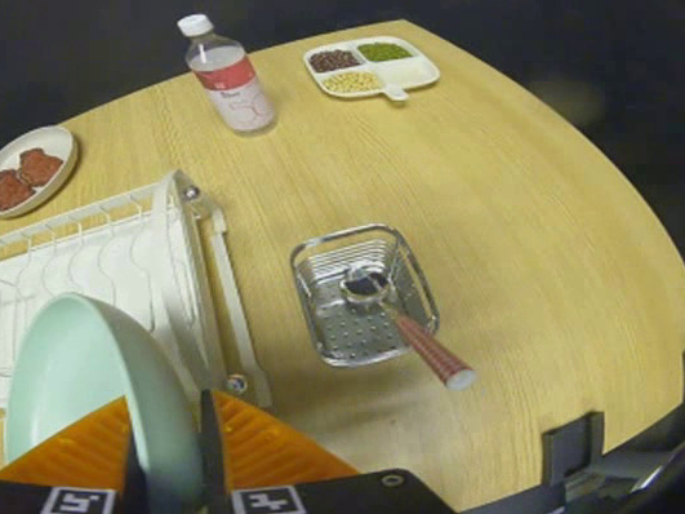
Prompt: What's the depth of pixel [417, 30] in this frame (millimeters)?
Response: 571 millimeters

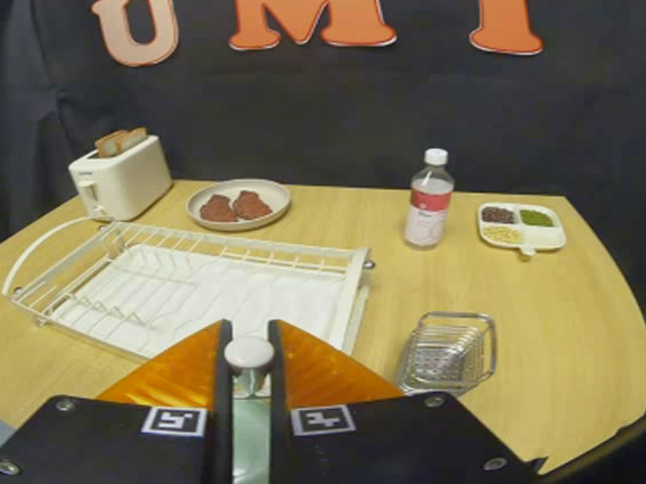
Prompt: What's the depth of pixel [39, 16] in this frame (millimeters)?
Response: 641 millimeters

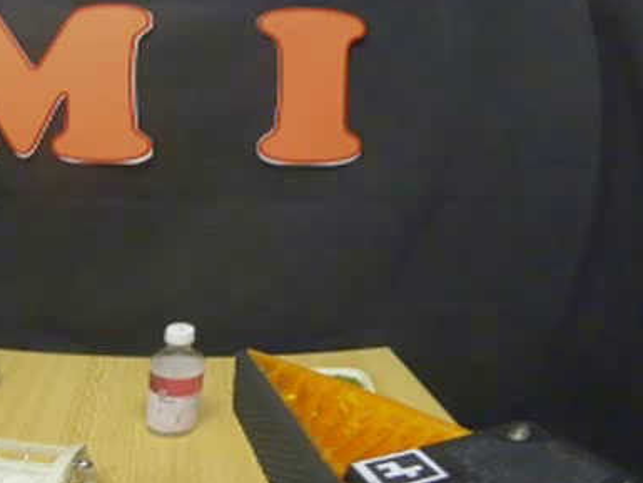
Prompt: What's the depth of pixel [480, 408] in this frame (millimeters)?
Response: 923 millimeters

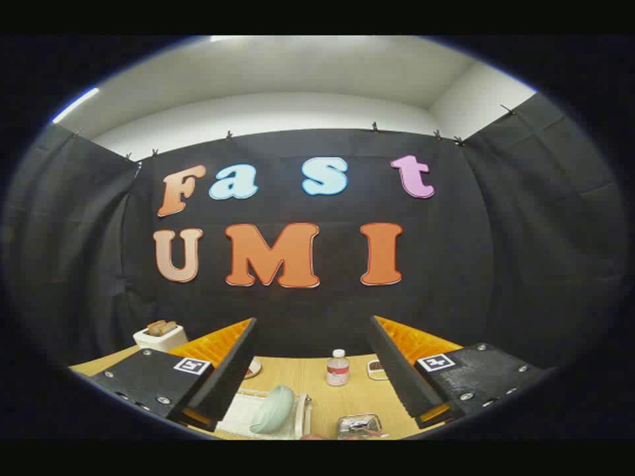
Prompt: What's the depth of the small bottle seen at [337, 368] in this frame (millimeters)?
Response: 434 millimeters

